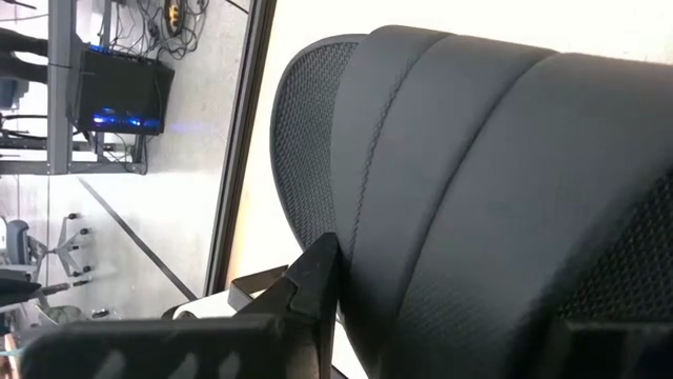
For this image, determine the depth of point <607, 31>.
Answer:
Around 20.4 cm.
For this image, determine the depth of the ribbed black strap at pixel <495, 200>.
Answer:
Around 6.3 cm.
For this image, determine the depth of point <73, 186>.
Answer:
Around 346.7 cm.
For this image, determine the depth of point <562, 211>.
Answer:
Around 5.7 cm.
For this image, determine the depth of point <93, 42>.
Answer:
Around 218.0 cm.
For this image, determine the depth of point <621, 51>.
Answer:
Around 20.1 cm.
